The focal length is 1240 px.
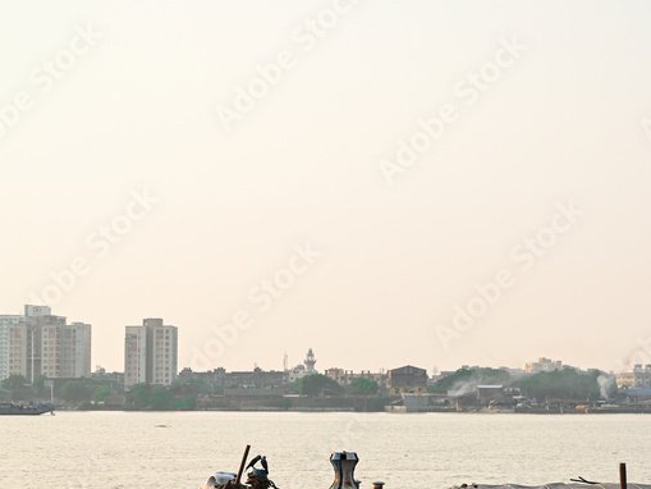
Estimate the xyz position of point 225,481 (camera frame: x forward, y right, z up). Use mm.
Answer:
(14912, -1203, -2864)

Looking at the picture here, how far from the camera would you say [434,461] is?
6105cm

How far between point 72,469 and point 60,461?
6.97 m

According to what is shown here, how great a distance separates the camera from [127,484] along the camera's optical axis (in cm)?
4462

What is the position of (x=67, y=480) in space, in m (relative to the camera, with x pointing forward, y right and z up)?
(47.38, -9.86, -9.02)

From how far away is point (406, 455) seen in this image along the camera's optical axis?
67865 millimetres

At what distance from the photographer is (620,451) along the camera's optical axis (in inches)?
3063

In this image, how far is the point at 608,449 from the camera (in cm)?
7844

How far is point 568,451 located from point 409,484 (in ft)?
115

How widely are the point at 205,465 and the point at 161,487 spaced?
15.2 metres

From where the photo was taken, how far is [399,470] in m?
53.0

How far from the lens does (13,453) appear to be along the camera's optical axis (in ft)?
233

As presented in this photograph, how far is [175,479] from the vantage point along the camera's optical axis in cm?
4747

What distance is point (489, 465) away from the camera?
58.1 m

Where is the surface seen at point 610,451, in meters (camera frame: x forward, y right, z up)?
(76.70, 17.84, -12.92)
